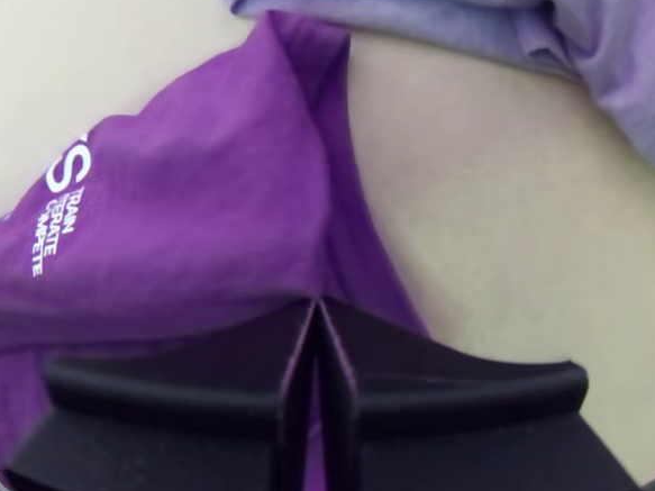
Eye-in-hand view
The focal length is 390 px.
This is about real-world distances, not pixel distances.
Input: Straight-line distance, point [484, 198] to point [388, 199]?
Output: Roughly 40 millimeters in a straight line.
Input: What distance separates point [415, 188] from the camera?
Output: Roughly 153 millimeters.
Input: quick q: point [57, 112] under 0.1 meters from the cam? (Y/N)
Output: N
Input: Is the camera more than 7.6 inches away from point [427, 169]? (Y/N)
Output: N
